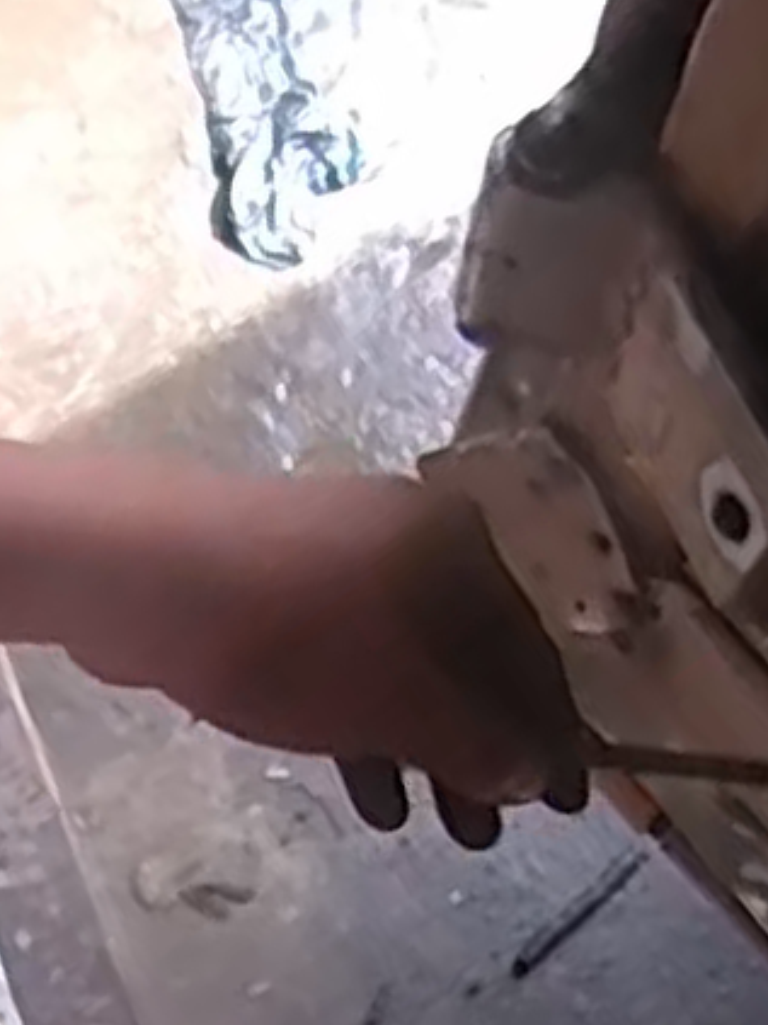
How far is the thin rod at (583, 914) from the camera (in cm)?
151.2
